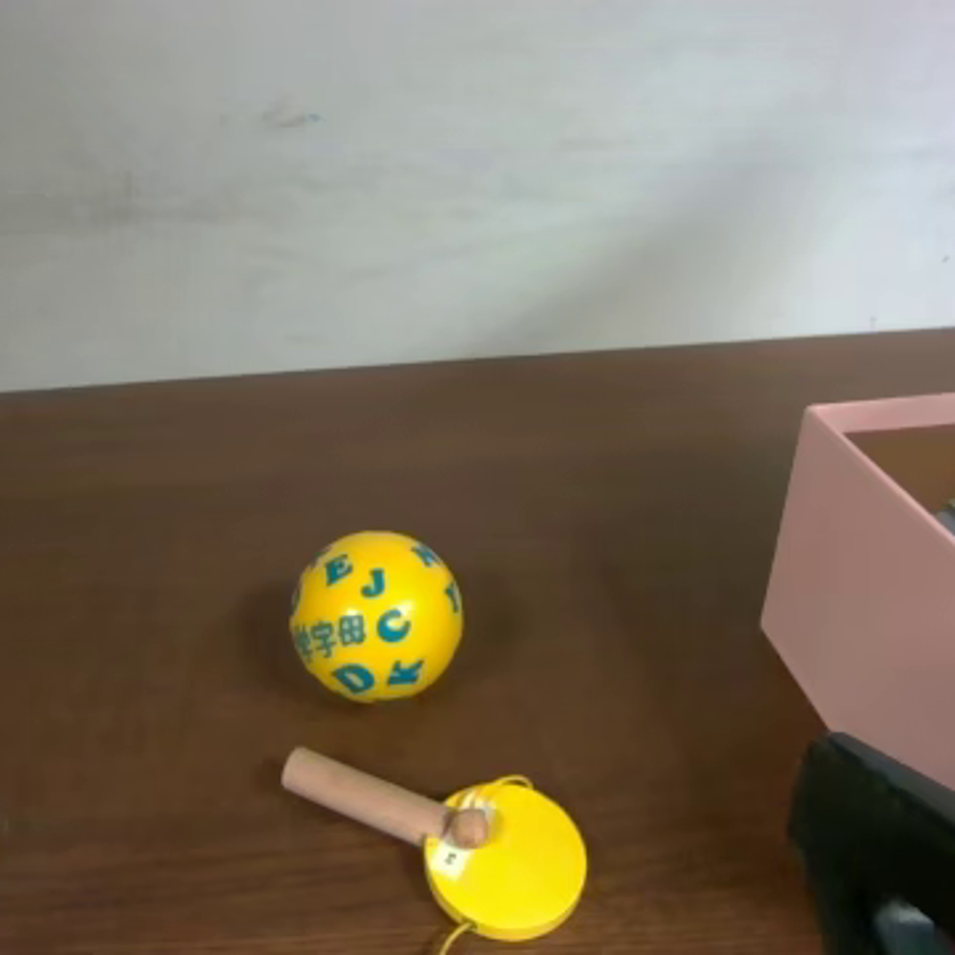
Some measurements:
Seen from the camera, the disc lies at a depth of 10.1 inches.
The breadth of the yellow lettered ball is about 2.5 inches.
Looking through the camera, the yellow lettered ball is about 12.5 inches away.
